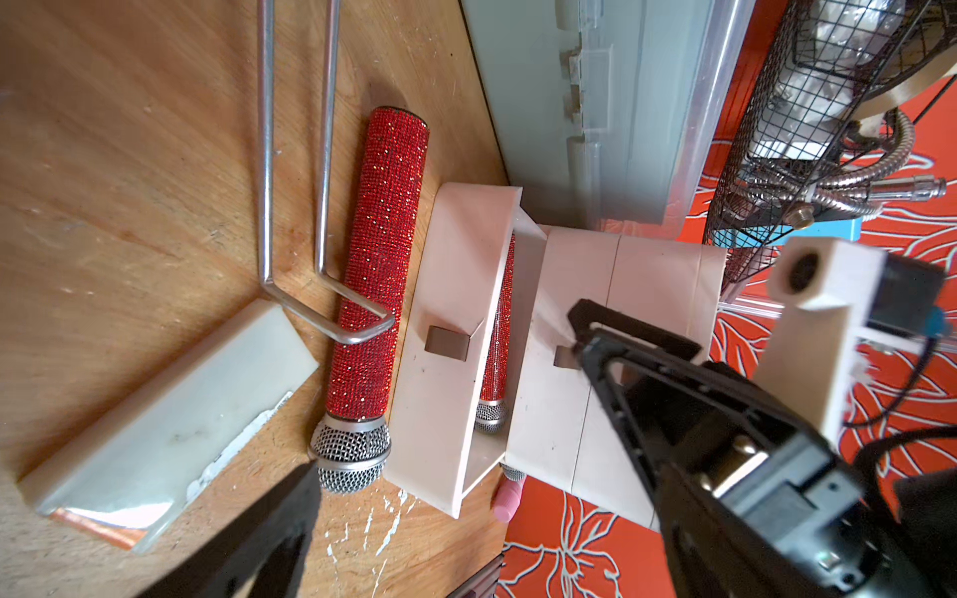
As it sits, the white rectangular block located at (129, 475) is 2.0 centimeters tall.
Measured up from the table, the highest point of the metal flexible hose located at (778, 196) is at 31.1 centimeters.
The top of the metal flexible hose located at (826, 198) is 38.6 centimeters above the table.
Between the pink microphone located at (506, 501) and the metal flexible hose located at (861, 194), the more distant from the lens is the pink microphone.
